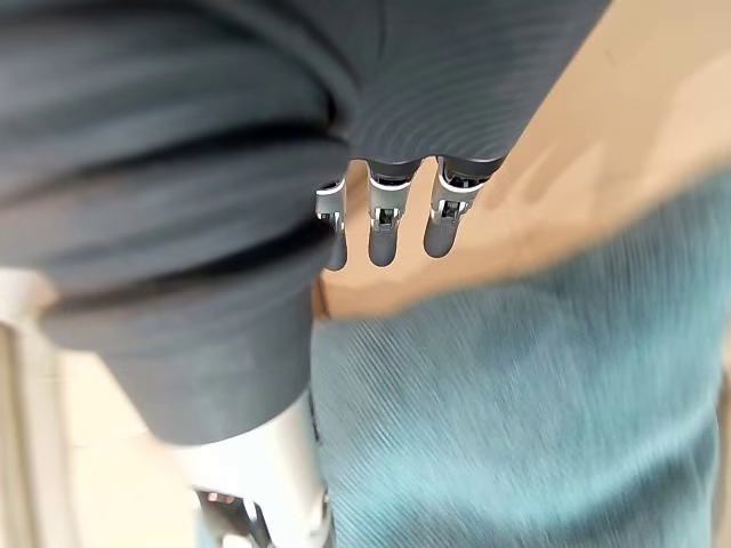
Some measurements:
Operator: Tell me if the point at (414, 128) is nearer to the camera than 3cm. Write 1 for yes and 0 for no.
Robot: 0
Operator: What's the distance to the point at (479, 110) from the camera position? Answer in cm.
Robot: 6.7cm
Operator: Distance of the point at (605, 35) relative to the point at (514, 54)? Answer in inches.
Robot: 6.8in
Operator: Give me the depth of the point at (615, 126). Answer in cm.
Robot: 16.9cm
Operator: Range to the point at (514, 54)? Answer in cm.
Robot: 5.5cm
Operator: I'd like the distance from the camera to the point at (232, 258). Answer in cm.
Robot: 5.3cm
